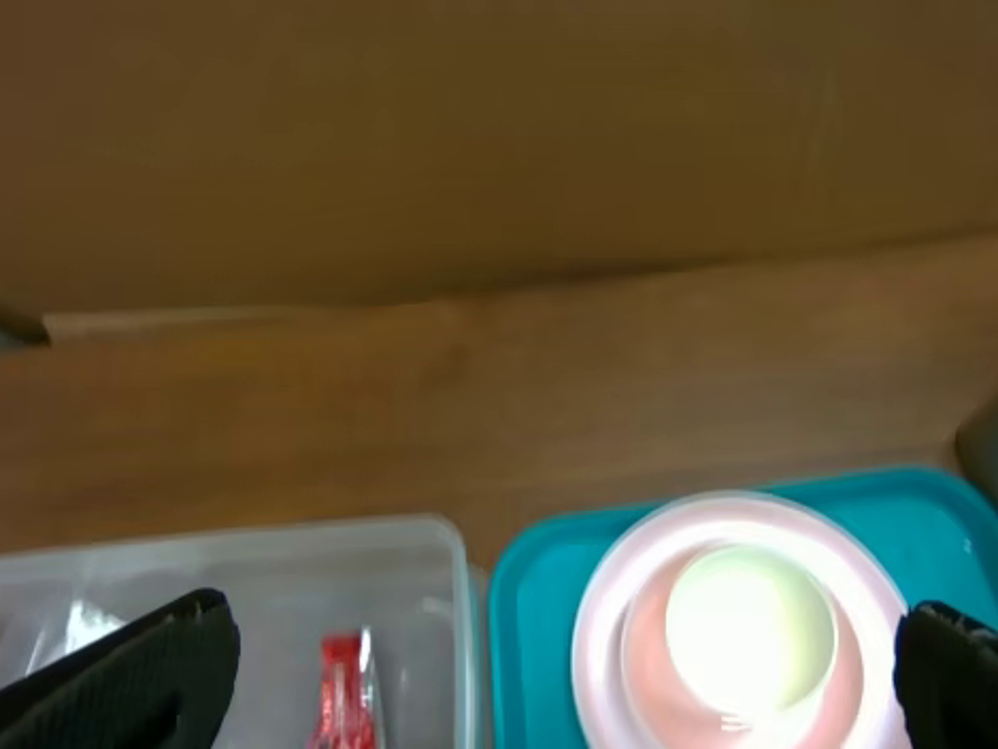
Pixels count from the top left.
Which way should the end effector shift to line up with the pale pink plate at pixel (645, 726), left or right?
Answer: right
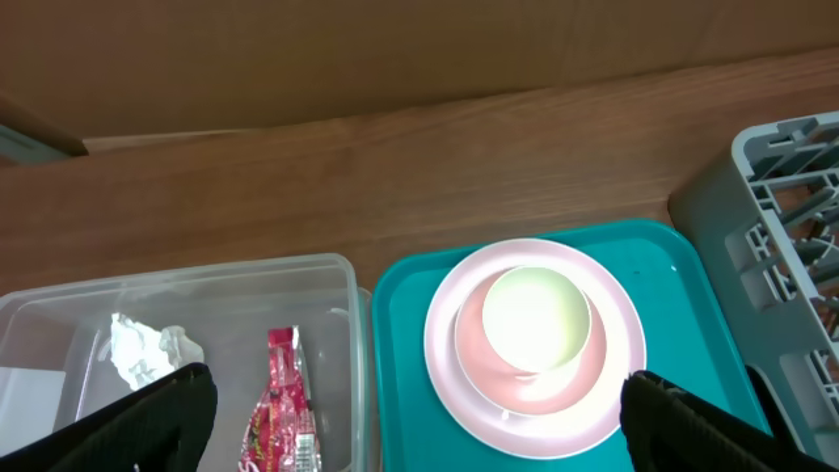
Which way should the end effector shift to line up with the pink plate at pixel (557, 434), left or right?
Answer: right
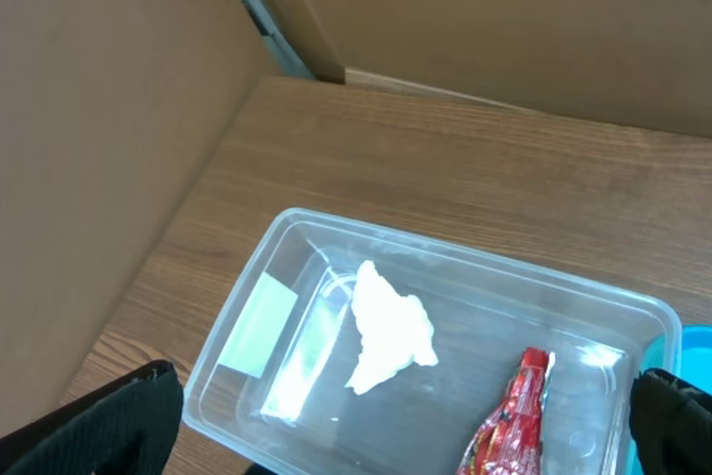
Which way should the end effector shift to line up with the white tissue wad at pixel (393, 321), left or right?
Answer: left
